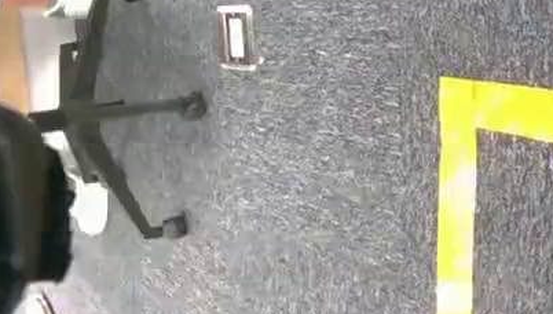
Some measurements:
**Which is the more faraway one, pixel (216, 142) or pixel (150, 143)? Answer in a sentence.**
The farther one is pixel (150, 143).

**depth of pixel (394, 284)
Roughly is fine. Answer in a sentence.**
The camera is 0.59 metres from pixel (394, 284).

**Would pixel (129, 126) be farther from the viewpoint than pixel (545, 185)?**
yep

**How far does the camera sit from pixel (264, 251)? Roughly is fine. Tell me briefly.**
Roughly 0.74 metres from the viewpoint.

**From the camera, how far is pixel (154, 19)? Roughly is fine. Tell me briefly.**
Maybe 0.84 metres.

